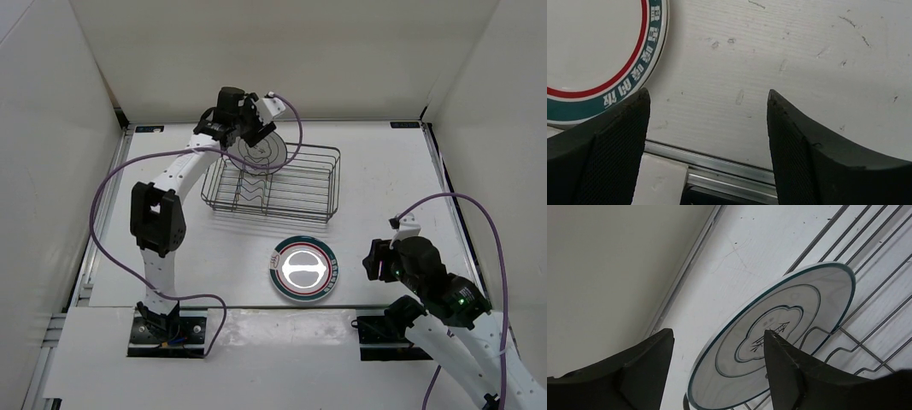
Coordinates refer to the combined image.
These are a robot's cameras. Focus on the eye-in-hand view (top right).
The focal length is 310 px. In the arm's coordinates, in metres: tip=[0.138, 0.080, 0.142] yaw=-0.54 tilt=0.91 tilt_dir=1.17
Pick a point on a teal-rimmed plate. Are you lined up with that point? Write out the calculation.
Teal-rimmed plate: at (569, 17)
Going straight down, the gripper lands at: (738, 81)
Gap right in the image ≈ -0.166 m
Gap up in the image ≈ 0.060 m
Image right, in the arm's axes = (cos(yaw), sin(yaw)) = (cos(-0.54), sin(-0.54)) = (0.858, -0.514)
Image up, in the arm's axes = (-sin(yaw), cos(yaw)) = (0.514, 0.858)
Move = gap right × image right + gap up × image up = -0.166 × (0.858, -0.514) + 0.060 × (0.514, 0.858) = (-0.112, 0.137) m
Goal = tip + move = (0.138, 0.080) + (-0.112, 0.137) = (0.026, 0.217) m
Distance to move = √((-0.112)² + 0.137²) = 0.177 m
Lined up (within 0.02 m)? 0.177 ≥ 0.02, so no
